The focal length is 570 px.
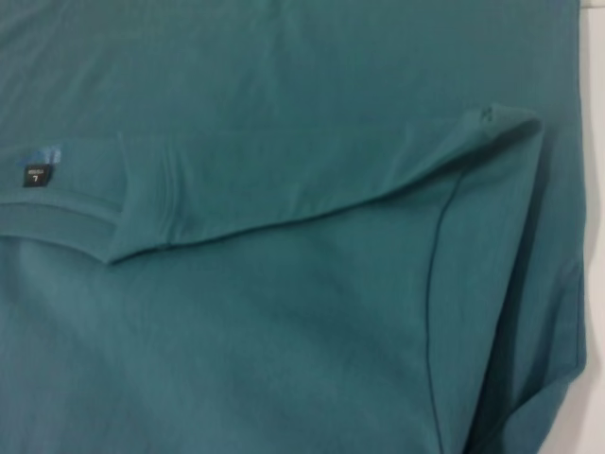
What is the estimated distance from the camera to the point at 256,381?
241 mm

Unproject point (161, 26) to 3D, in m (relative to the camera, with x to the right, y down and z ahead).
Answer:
(-0.099, -0.136, 0.391)

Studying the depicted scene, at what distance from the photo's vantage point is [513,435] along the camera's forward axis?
0.209m

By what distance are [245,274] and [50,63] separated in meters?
0.244

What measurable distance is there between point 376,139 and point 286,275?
8.4 centimetres

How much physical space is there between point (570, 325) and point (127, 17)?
0.348 m

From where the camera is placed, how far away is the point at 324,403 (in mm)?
230

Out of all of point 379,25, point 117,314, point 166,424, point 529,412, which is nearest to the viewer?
point 529,412

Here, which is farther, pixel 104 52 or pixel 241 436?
pixel 104 52

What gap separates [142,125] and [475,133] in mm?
195

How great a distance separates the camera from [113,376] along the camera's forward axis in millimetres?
263

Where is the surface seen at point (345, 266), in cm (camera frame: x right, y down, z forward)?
(1.7, 1.7, 25.8)

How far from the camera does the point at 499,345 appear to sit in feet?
0.735

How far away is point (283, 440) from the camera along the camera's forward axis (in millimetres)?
228

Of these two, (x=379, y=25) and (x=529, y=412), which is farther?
(x=379, y=25)

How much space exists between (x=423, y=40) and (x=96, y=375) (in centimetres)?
24.0

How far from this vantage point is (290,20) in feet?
1.170

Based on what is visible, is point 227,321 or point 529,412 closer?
point 529,412

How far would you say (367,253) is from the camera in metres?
0.258

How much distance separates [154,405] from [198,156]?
13.7cm

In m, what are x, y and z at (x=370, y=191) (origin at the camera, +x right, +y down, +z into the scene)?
(0.029, -0.018, 0.272)

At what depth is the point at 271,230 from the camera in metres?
0.277

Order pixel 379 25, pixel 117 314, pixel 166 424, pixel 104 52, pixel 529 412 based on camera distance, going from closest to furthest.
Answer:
pixel 529 412 < pixel 166 424 < pixel 117 314 < pixel 379 25 < pixel 104 52
